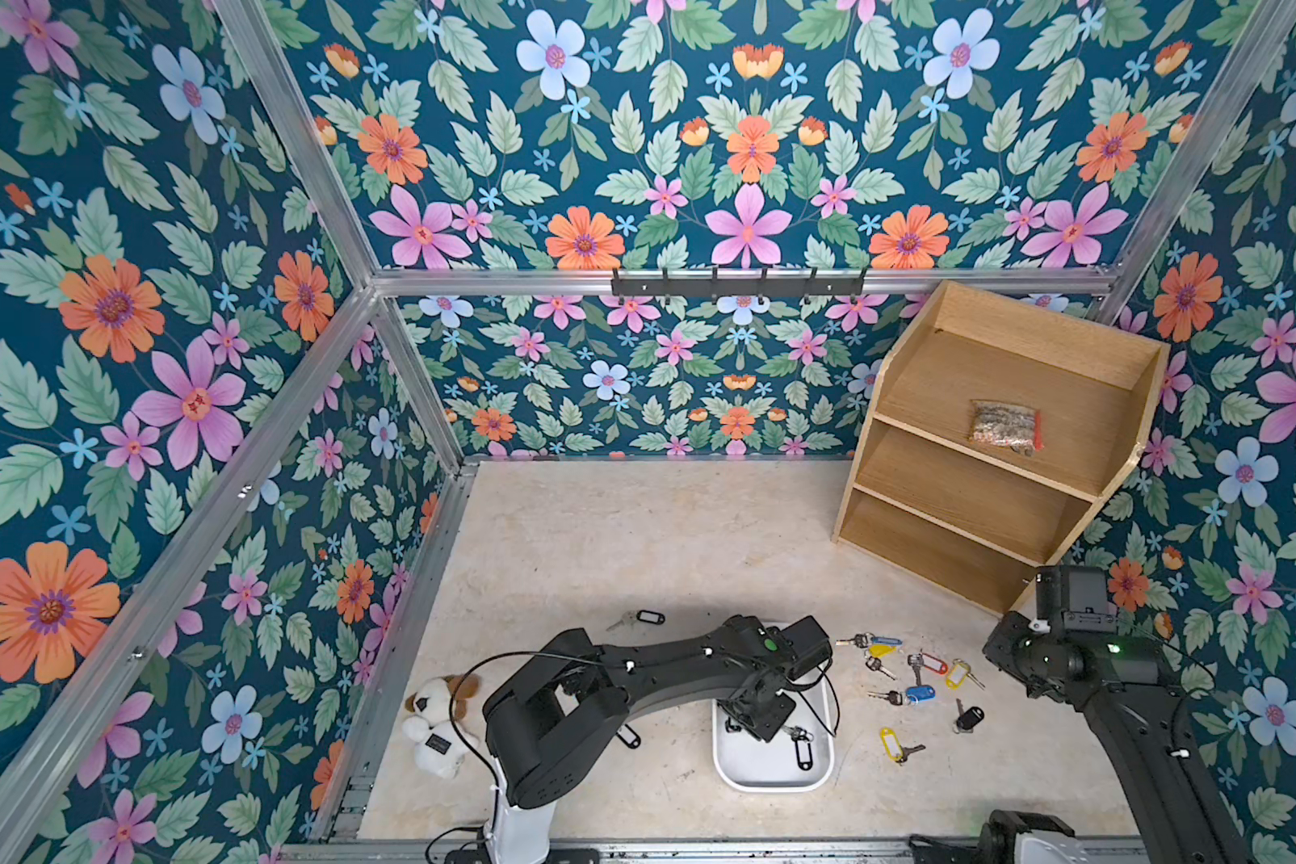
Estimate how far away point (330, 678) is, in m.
0.89
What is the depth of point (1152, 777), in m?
0.46
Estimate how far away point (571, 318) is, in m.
1.02
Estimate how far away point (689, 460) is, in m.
1.24
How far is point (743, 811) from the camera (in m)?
0.81
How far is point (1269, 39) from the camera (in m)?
0.70
